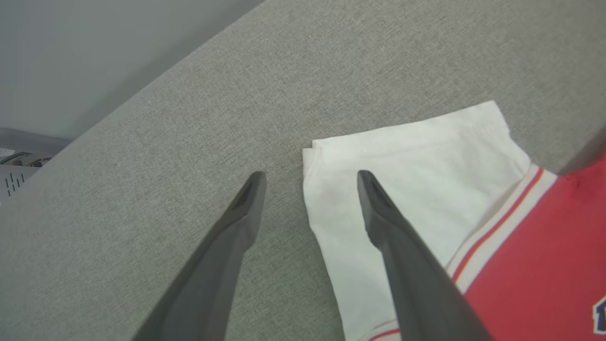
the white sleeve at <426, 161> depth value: 14 centimetres
